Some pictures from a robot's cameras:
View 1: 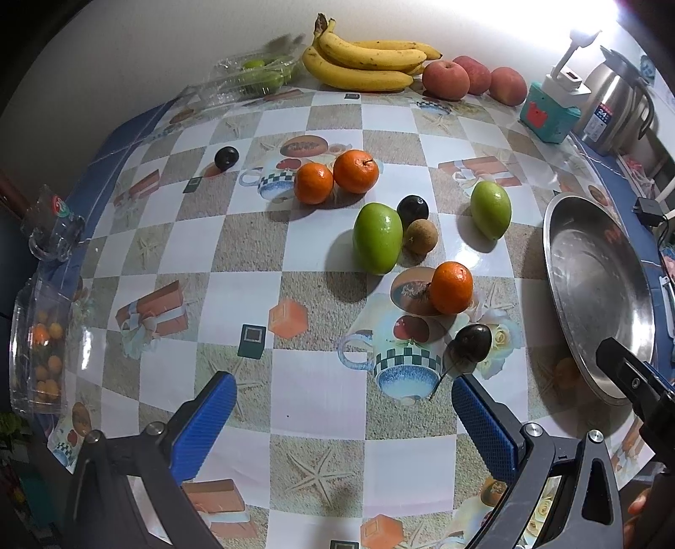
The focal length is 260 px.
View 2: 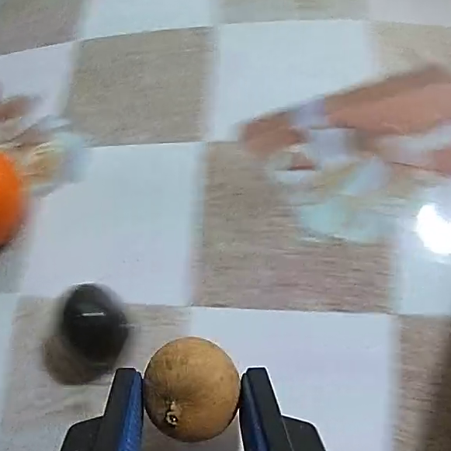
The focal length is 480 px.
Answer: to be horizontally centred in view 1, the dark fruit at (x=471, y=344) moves left.
